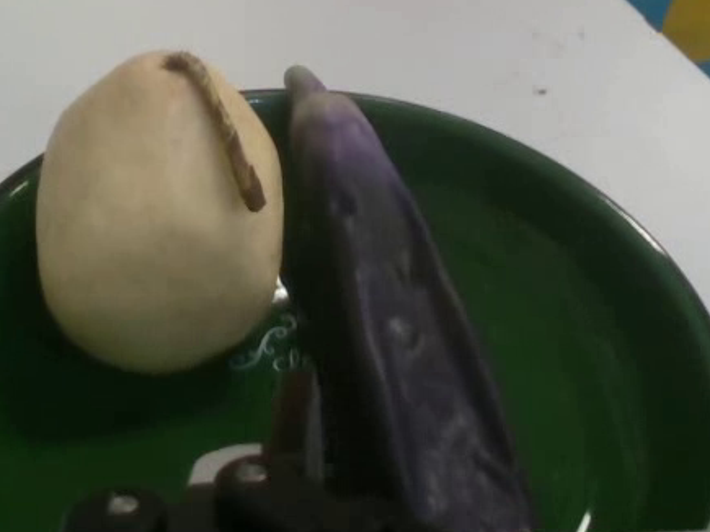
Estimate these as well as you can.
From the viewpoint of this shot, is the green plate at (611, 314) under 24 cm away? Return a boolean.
False
